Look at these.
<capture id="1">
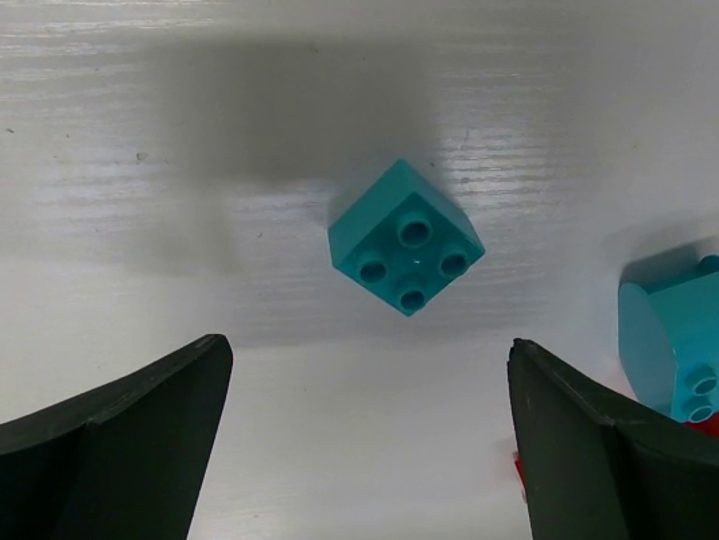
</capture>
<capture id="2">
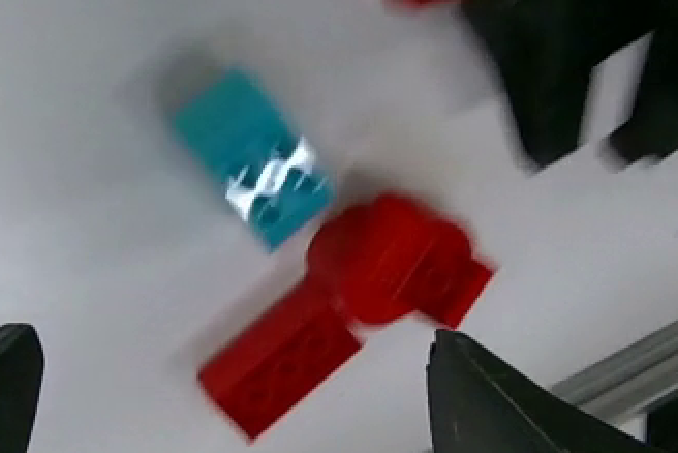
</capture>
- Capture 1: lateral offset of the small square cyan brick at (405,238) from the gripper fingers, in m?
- 0.012 m right
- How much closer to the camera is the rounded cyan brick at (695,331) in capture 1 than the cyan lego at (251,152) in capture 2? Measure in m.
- 0.101 m
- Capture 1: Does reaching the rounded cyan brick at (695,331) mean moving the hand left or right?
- Right
